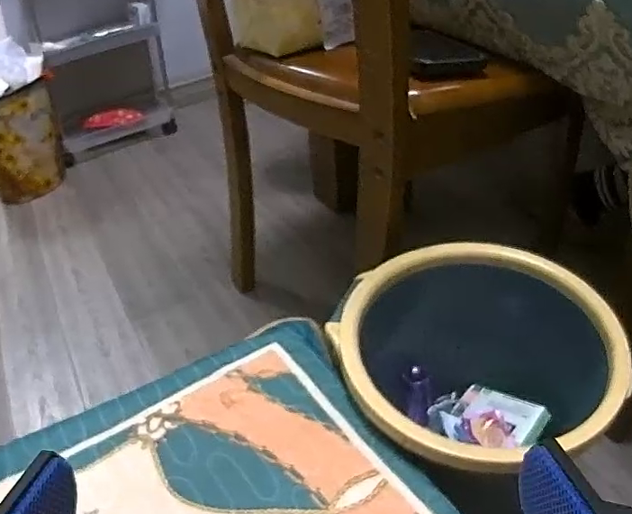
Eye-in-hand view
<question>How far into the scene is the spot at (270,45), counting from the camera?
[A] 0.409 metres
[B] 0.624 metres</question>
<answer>B</answer>
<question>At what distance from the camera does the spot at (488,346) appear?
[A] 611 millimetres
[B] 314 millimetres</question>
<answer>A</answer>
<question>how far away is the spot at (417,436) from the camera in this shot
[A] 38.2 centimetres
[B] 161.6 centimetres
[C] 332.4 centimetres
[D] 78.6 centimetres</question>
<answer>A</answer>
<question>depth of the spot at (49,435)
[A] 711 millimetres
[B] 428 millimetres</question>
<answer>B</answer>
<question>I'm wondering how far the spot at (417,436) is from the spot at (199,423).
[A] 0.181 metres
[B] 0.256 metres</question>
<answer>A</answer>
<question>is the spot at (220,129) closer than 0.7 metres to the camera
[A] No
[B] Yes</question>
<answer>A</answer>
